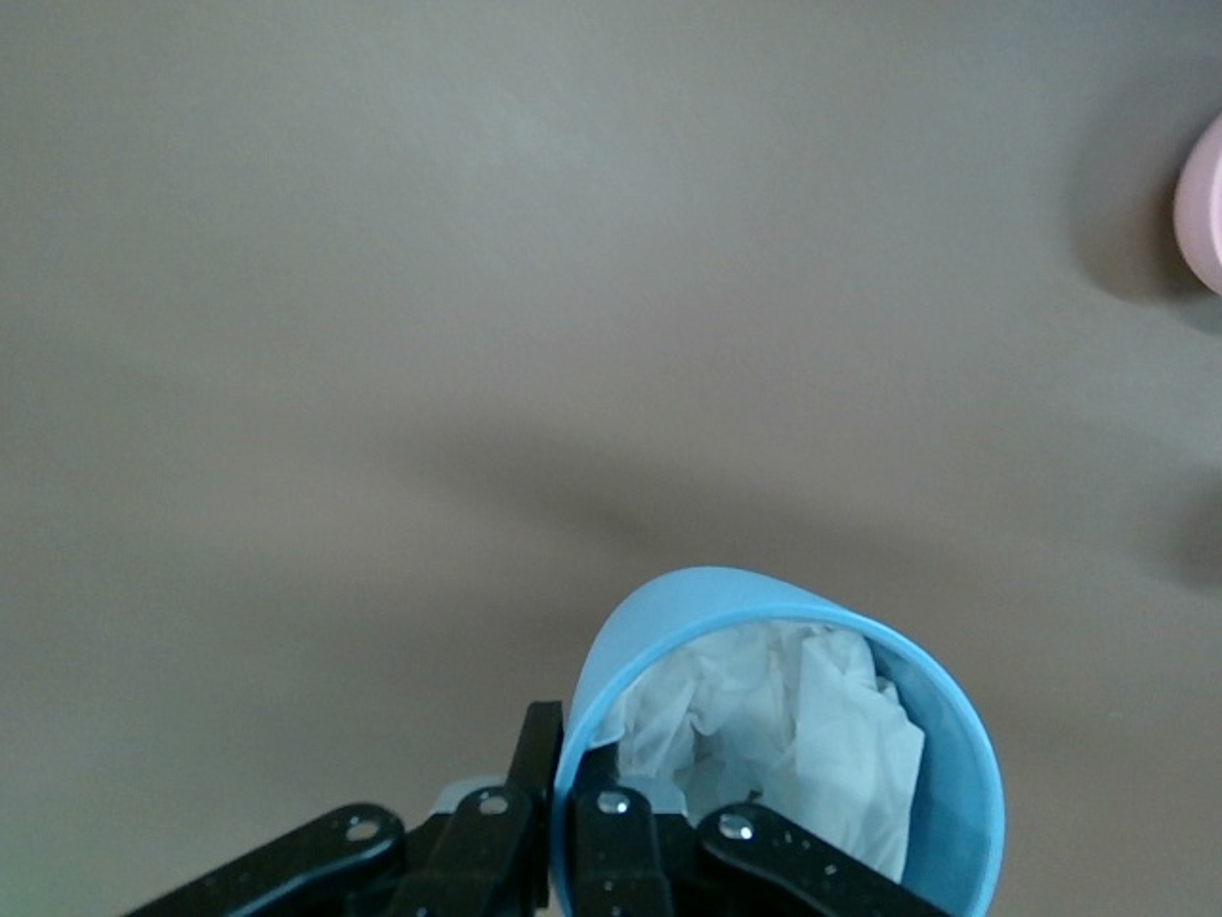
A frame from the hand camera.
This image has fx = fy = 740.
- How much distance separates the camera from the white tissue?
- 14.2 centimetres, roughly.
